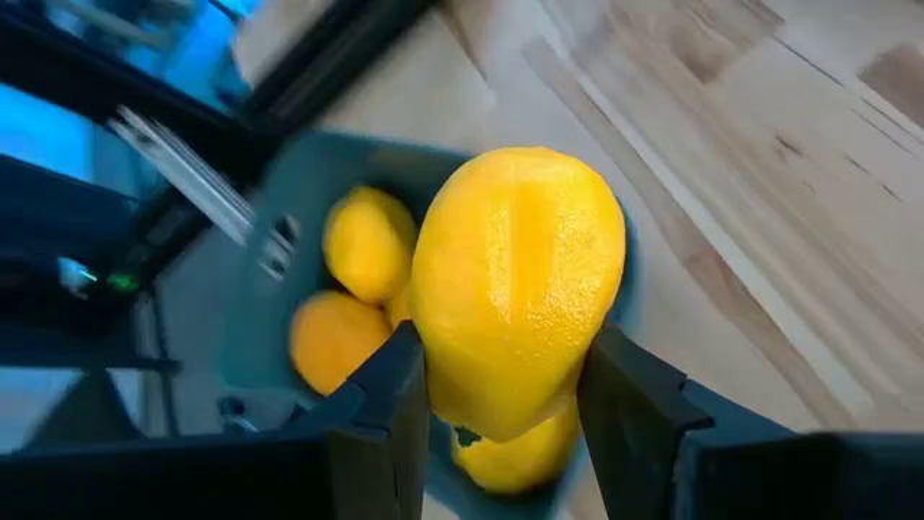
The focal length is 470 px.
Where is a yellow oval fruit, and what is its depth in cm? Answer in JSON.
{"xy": [519, 282], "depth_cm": 8.8}
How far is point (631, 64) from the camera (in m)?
0.25
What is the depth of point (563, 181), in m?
0.10
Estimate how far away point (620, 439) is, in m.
0.08
